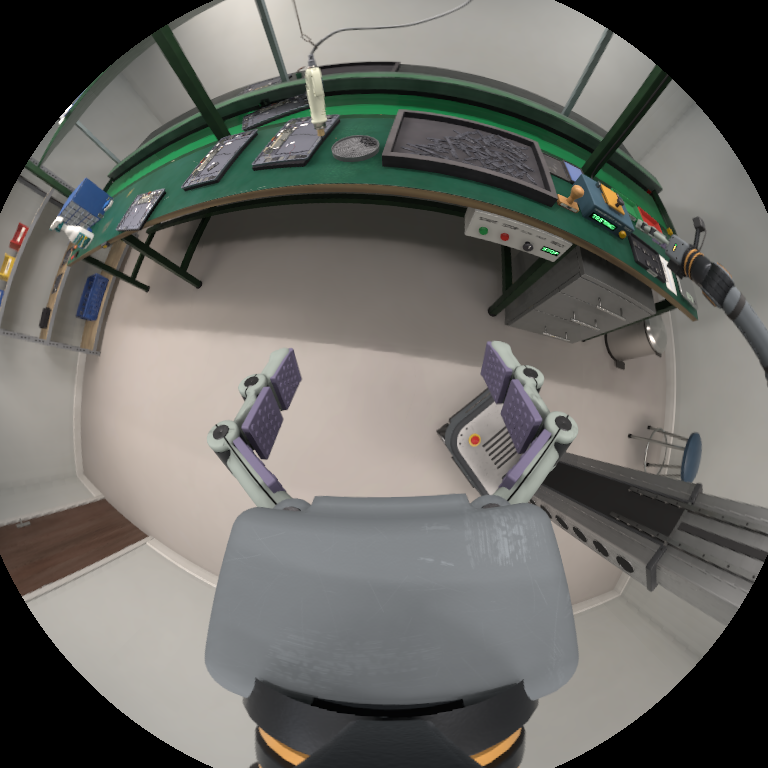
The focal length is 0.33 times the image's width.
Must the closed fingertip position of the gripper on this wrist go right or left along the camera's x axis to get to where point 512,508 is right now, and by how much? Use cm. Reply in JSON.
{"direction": "right", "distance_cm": 2.5}

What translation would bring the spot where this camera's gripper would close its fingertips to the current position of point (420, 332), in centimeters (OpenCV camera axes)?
(16.6, -22.5, 101.2)

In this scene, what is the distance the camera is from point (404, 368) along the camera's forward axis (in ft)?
3.742

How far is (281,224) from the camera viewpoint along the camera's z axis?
1.222 metres

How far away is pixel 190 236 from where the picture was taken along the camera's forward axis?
1.251m

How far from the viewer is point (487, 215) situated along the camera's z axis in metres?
0.433

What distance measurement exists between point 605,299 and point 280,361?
98.0cm

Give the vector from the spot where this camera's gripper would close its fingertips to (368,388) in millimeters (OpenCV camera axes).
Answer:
(-73, 34, 999)

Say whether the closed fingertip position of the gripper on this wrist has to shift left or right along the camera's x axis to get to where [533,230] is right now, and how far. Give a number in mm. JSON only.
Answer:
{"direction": "right", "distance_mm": 336}

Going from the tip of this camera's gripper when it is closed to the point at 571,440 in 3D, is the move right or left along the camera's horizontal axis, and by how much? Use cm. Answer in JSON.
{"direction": "right", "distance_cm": 6.6}

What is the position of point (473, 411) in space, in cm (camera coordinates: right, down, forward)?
(32.7, 10.0, 88.3)

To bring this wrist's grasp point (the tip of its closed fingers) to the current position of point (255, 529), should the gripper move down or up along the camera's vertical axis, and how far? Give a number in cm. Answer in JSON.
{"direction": "down", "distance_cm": 4.5}

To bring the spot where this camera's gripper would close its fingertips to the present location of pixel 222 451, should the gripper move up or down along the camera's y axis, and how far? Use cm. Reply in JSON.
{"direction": "down", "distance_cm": 4.0}

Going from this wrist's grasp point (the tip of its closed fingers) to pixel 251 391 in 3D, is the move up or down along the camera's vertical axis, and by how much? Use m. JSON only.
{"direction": "down", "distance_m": 0.017}

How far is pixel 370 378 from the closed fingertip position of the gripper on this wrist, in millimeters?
1004

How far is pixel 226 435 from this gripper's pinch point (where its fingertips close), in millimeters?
92

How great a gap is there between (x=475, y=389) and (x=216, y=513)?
61.81 inches

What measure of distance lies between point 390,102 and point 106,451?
2893 millimetres

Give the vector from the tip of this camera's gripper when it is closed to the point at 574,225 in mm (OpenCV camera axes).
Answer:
(445, -359, 253)

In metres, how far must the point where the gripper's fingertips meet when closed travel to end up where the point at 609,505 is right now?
0.630
